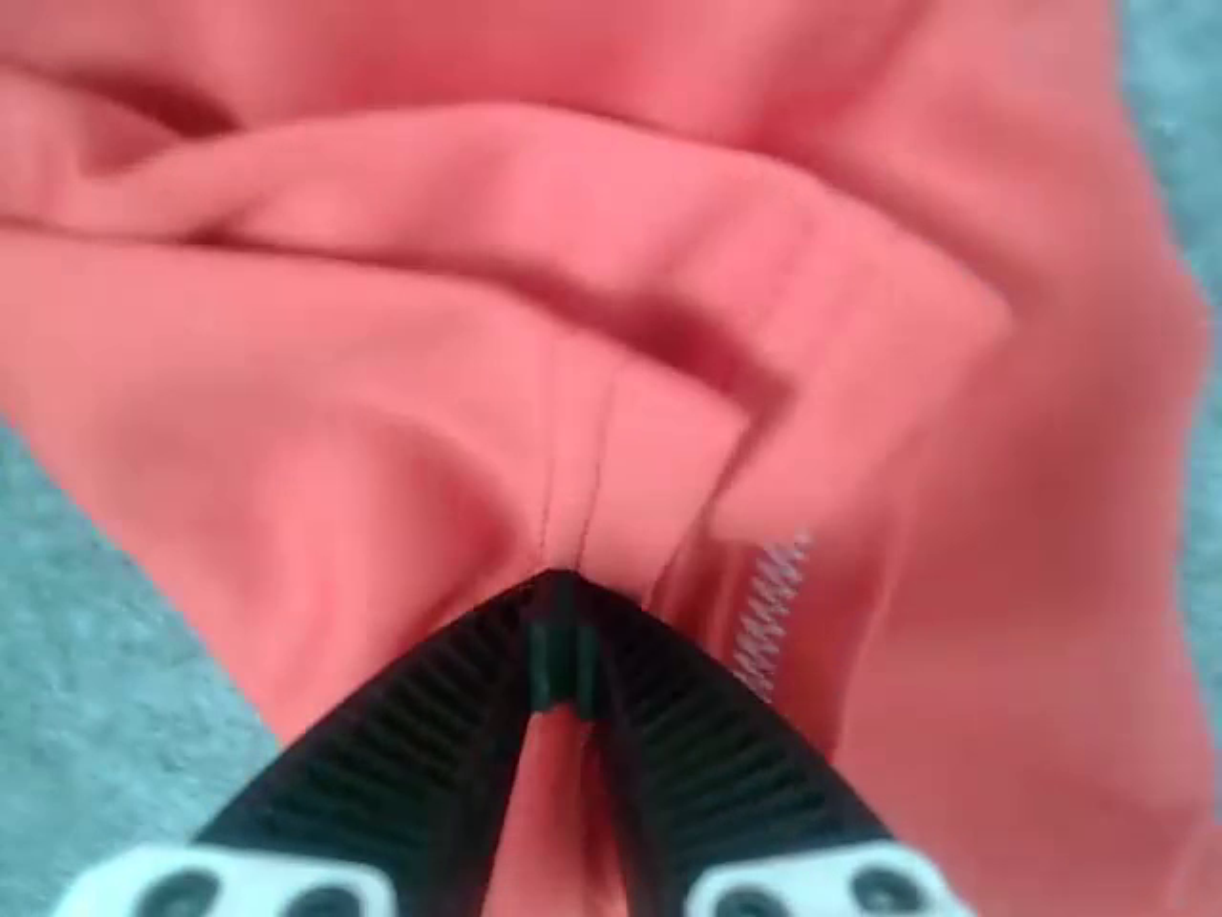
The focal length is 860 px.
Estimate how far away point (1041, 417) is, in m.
0.109
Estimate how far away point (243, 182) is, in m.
0.099
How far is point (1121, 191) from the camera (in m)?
0.097
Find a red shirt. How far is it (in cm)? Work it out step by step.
Position in the image: (478, 289)
Edge pixels: (37, 458), (1182, 458)
Size in the image = 1182 - 37 = 1145 px
Actual size ≈ 14.8 cm
Distance from the camera = focal length × actual size / size in the image = 860 × 14.8 / 1145 = 11.1 cm
